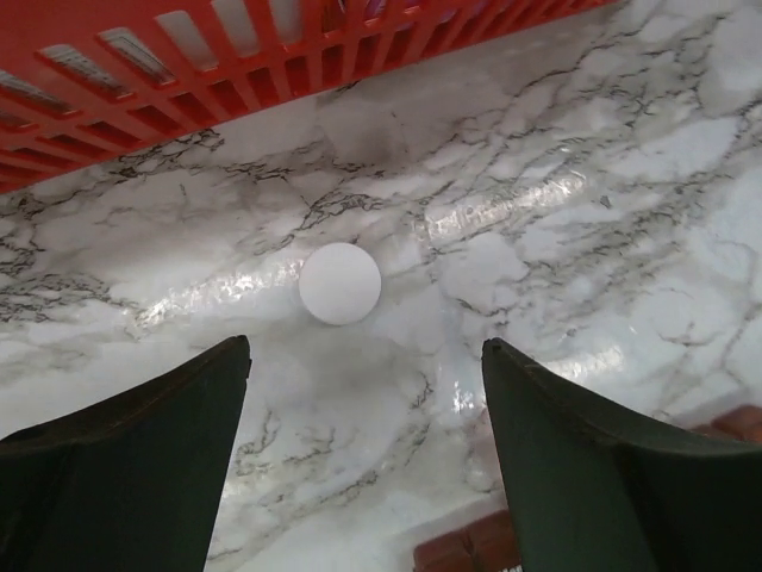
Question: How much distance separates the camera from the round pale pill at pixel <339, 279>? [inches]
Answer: approx. 9.1 inches

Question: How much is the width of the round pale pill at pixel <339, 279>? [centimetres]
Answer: approx. 4.0 centimetres

